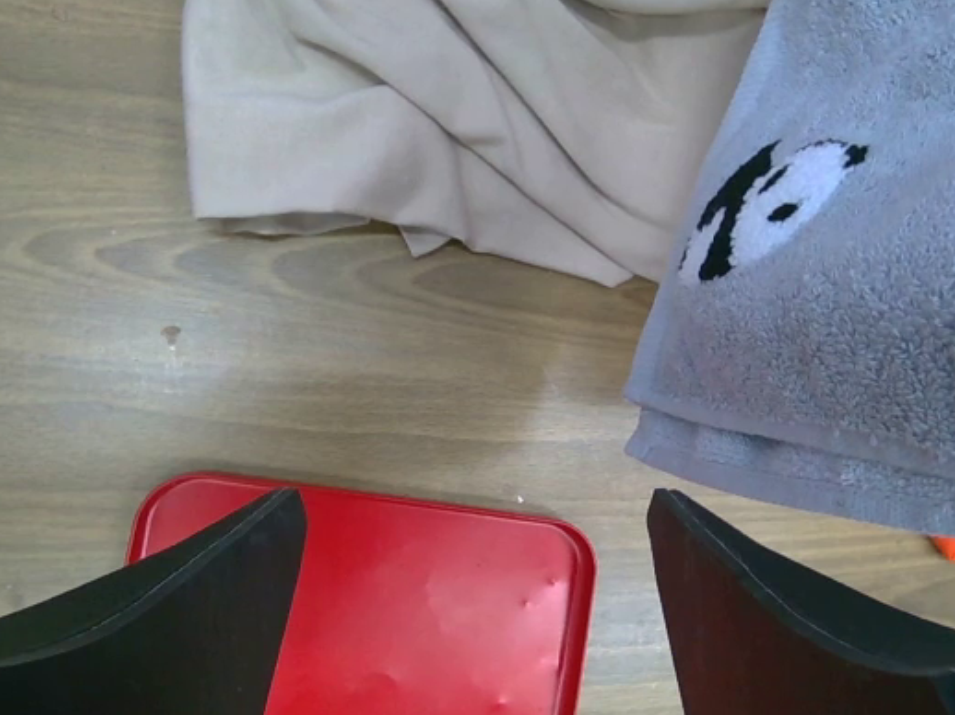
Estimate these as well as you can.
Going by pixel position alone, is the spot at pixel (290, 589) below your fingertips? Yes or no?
yes
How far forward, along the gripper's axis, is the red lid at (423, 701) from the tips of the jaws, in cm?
~2.0 cm
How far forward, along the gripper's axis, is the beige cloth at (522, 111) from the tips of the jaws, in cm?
~19.7 cm
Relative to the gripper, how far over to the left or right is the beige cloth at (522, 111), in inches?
right 0.5 in
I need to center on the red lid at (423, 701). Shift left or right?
left
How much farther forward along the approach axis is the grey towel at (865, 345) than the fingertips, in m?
~0.010 m
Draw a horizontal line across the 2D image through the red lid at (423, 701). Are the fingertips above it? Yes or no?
yes
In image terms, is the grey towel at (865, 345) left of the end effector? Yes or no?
no
